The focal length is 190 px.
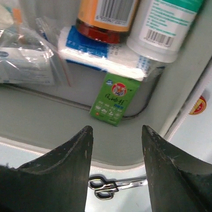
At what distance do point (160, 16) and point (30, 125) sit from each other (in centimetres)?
15.2

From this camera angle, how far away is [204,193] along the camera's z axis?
49 mm

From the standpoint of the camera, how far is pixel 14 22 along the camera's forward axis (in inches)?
6.57

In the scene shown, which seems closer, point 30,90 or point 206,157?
point 30,90

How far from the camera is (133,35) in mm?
151

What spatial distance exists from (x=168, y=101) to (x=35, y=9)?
0.138 meters

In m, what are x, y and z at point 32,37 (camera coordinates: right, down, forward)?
(-0.064, -0.060, 0.171)

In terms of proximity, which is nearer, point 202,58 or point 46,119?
point 202,58

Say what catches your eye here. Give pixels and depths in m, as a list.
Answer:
- amber bottle (108, 15): 0.137 m
- kit (136, 137): 0.201 m
- blue-and-white tube (106, 56): 0.165 m
- small green box (115, 98): 0.200 m
- white bottle (168, 26): 0.135 m

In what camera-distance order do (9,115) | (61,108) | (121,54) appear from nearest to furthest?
(121,54) < (9,115) < (61,108)

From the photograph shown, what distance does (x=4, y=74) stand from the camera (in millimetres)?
199

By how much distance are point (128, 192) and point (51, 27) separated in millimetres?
295

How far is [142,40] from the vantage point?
5.72 inches

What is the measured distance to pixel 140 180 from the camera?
31.1cm

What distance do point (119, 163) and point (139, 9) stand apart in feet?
0.435

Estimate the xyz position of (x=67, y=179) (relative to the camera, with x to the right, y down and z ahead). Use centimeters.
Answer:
(-1.5, 2.9, 7.6)

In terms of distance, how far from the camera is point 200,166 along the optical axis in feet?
0.221

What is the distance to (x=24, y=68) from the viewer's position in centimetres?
19.1
